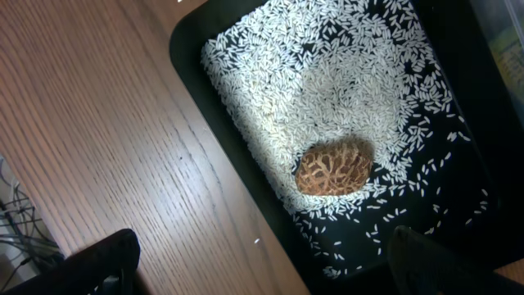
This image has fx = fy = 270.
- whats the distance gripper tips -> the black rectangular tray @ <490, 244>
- roughly 23.5 cm
